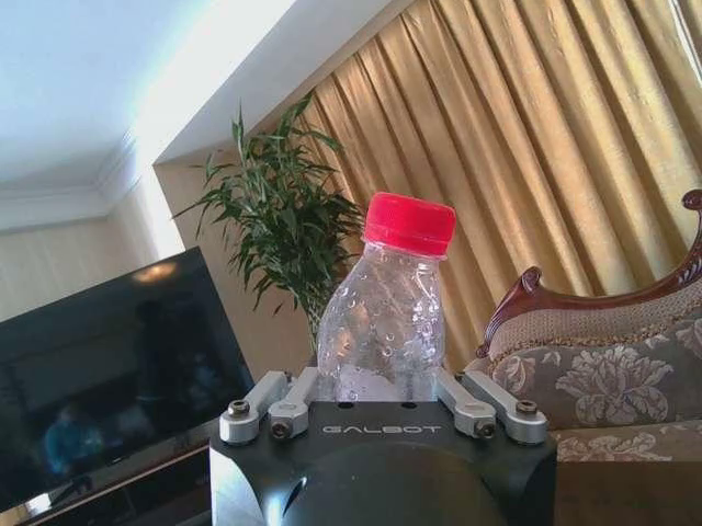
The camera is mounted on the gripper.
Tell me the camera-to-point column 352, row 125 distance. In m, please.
2.63m
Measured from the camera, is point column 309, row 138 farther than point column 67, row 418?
yes
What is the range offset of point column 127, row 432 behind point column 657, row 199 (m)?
0.40m
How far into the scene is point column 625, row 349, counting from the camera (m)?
1.30m
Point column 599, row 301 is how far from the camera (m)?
1.55m
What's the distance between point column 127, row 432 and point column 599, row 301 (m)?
2.27m
